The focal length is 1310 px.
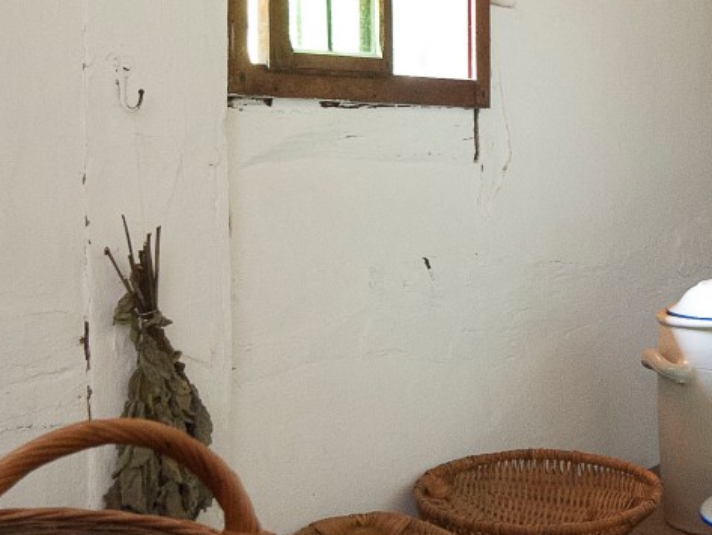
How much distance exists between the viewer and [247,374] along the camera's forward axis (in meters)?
2.25

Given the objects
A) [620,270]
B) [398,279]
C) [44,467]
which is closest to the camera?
[44,467]

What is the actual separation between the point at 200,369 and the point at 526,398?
854 millimetres

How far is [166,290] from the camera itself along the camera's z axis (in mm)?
2118

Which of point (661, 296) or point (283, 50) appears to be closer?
point (283, 50)

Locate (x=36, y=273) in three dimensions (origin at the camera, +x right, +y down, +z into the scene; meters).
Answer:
(-0.45, 0.01, 1.98)

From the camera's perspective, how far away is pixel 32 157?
6.43ft

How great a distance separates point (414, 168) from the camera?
2.50 metres

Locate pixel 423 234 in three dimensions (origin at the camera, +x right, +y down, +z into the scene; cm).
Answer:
(13, -6, 253)

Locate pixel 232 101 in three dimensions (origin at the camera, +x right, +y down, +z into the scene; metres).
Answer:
(-0.20, -0.27, 2.22)

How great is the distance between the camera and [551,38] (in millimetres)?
2769

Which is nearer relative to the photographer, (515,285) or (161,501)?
(161,501)

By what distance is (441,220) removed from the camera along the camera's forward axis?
2.56 m

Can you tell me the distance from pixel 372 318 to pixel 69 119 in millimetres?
705

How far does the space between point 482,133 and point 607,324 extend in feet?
1.95

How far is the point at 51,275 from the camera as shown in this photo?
6.54 feet

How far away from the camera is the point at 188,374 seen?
7.04 ft

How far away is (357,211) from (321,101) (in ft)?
0.70

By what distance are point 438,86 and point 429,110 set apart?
50mm

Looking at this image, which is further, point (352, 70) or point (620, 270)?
point (620, 270)

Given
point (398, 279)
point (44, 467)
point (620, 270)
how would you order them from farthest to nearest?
point (620, 270)
point (398, 279)
point (44, 467)

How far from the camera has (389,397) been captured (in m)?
2.48

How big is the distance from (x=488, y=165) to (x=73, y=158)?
36.7 inches
